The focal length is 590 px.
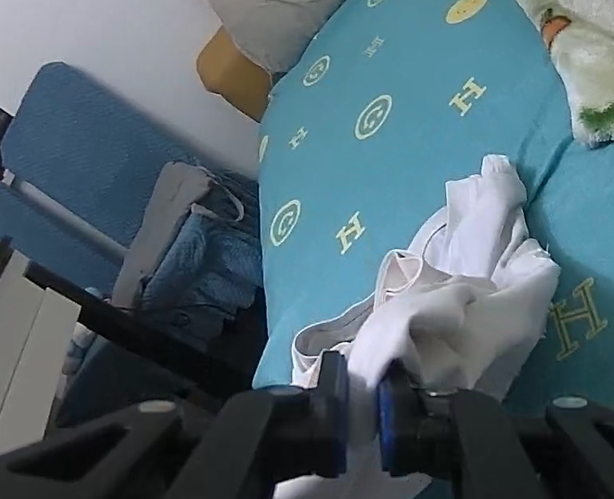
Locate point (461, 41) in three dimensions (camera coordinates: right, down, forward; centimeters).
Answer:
(19.5, -26.5, 70.7)

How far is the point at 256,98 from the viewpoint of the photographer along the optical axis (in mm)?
1402

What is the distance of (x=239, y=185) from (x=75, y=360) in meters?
0.662

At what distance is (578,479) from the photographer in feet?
0.236

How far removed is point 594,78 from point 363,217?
12.92 inches

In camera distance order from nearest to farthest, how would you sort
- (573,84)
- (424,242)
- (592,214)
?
1. (592,214)
2. (573,84)
3. (424,242)

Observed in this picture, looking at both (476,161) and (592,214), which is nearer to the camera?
(592,214)

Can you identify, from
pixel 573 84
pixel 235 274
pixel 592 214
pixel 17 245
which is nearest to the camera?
pixel 592 214

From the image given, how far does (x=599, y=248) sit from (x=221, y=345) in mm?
1171

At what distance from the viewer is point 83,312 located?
1.032m

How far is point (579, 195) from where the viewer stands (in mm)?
412

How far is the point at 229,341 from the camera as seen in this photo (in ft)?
4.765

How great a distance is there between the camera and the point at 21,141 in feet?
4.951

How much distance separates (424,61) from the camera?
760mm

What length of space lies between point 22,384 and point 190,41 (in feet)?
3.220

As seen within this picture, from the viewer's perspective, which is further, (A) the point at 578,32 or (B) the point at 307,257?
(B) the point at 307,257

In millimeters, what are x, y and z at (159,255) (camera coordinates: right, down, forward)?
(-330, 15, 1306)

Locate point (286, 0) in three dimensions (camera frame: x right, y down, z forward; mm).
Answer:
(-50, -539, 1214)

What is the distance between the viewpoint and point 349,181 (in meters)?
0.767

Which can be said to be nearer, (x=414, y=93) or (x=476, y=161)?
(x=476, y=161)

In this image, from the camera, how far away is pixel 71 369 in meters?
1.559

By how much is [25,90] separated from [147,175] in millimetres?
434

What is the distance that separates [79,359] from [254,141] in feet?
2.534
